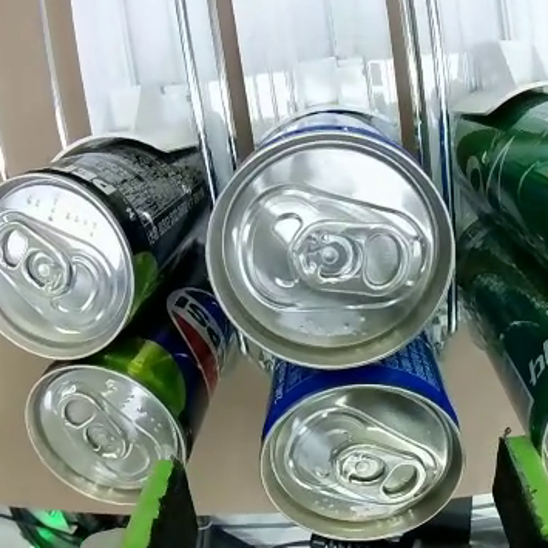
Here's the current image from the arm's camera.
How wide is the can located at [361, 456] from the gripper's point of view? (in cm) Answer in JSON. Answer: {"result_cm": 4.9}
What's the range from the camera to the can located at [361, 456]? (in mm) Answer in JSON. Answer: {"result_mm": 131}
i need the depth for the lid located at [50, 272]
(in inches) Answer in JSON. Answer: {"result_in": 5.3}
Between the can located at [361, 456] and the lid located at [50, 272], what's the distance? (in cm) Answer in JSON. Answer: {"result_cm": 9.1}
